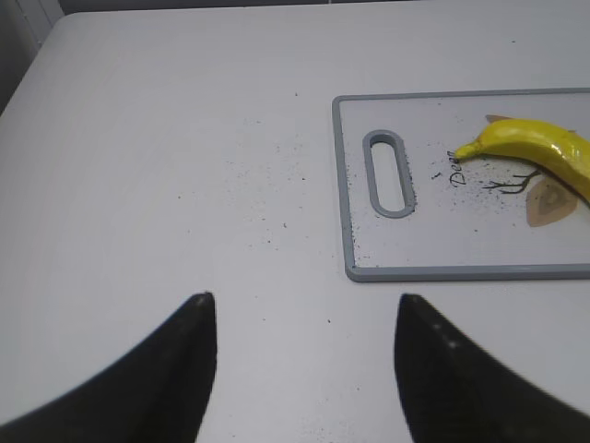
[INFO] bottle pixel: Bottle not found.
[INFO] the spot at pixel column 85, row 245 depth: 39.3 centimeters.
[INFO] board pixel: column 343, row 184
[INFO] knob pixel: No knob in this image.
